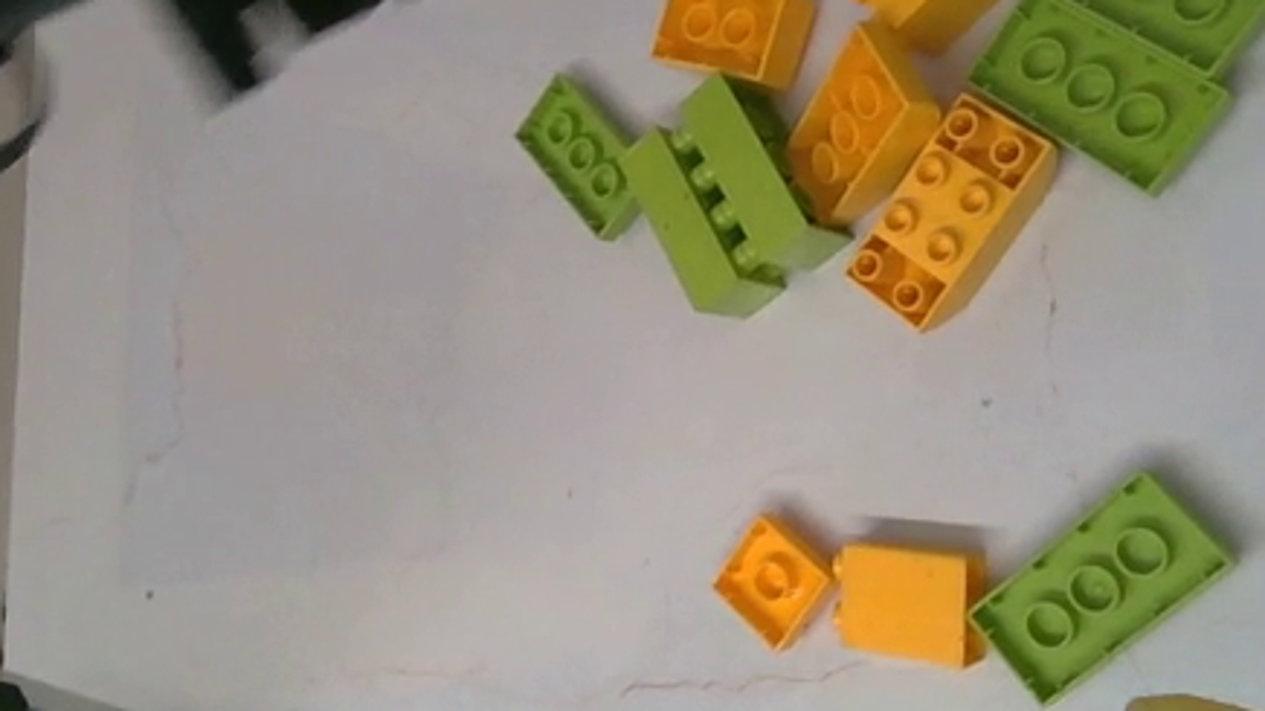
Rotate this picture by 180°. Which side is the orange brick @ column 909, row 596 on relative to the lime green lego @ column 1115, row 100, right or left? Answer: Right
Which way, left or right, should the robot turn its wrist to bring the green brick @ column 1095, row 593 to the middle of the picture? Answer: Right
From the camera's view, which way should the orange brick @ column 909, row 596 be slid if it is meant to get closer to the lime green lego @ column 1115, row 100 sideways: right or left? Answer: Right
